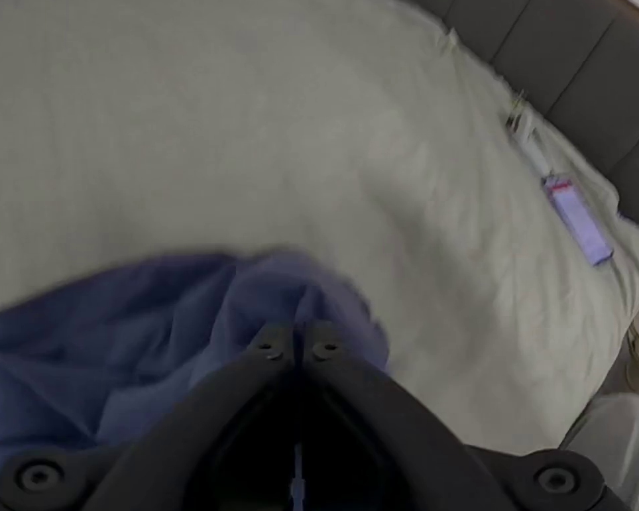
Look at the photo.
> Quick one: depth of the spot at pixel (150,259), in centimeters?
approx. 28.9 cm
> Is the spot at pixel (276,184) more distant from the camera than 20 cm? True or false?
true
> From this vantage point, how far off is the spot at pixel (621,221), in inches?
approx. 20.3 in
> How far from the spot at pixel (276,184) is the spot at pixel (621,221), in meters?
approx. 0.581 m
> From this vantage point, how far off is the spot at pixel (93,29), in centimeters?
approx. 41.2 cm
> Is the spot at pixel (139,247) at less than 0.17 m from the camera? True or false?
false
